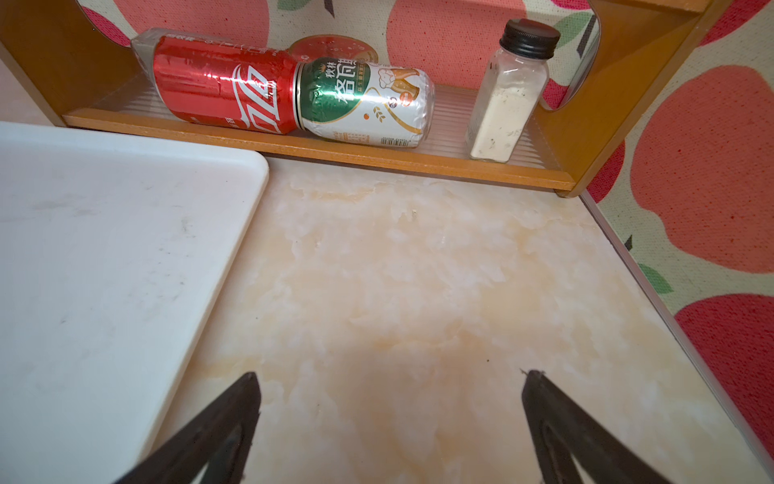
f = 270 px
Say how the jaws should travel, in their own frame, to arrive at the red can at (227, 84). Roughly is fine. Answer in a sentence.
The fingertips will meet the red can at (227, 84) after a gripper-frame move of 14 centimeters to the left, 9 centimeters up and 19 centimeters forward.

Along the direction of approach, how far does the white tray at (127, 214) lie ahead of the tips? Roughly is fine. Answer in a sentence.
Along the gripper's pointing direction, the white tray at (127, 214) lies ahead of the fingertips by 12 centimeters.

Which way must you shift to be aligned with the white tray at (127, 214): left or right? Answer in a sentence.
To reach the white tray at (127, 214), the hand has to go left.

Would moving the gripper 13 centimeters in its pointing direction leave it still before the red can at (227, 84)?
yes

